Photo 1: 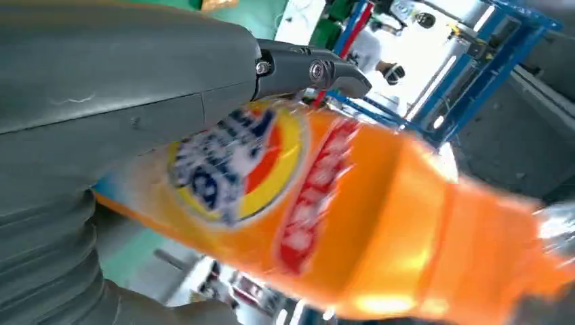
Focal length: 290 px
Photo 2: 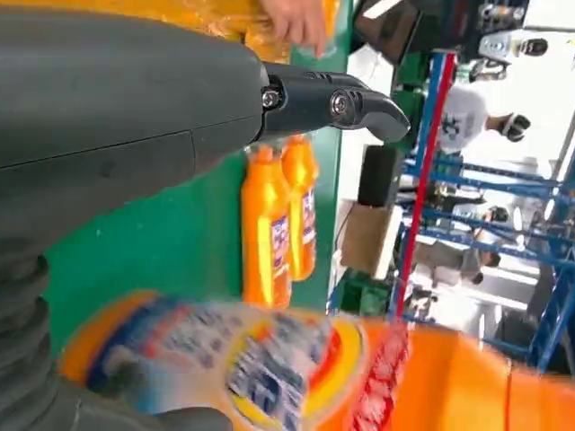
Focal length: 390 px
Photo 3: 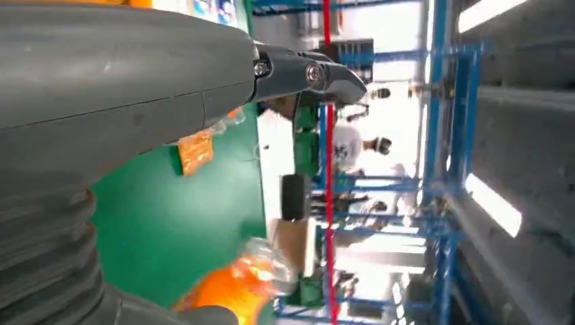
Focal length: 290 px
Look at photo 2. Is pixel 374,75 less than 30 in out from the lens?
No

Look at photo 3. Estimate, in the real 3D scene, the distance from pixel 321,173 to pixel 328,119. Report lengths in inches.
Approx. 22.1 in

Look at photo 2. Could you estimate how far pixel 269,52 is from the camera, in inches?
Approx. 22.2 in

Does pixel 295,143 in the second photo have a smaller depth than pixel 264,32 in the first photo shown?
Yes

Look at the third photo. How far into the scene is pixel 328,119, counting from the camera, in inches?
Approx. 97.5 in

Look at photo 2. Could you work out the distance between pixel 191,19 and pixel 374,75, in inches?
Approx. 33.6 in

